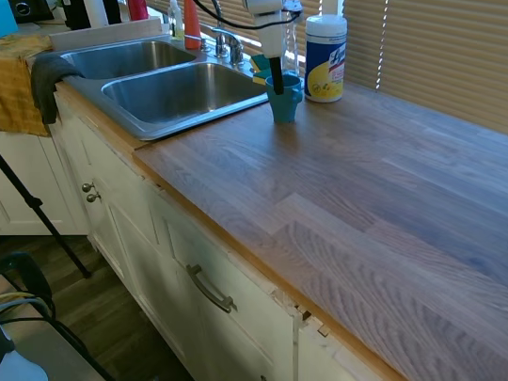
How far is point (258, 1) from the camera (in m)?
0.646
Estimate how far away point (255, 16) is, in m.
0.659
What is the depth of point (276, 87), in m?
0.771
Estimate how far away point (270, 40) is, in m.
0.667
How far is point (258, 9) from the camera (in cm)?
64.7
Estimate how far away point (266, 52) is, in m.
0.677
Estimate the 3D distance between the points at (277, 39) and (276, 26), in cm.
2.1
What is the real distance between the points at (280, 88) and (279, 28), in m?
0.145
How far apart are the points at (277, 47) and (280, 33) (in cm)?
2.6
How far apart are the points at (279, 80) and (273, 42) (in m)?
0.104
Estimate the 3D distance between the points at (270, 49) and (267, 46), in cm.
0.7
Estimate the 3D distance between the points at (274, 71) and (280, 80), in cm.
2.6
